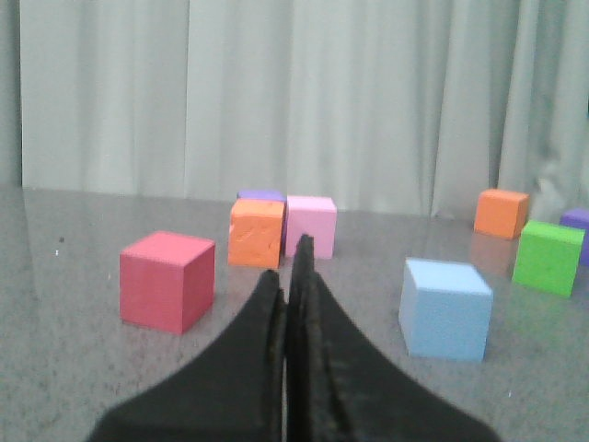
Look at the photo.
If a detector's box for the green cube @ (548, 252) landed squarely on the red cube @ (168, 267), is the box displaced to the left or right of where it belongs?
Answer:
left
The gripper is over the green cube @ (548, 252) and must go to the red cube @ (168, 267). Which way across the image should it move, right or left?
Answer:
left
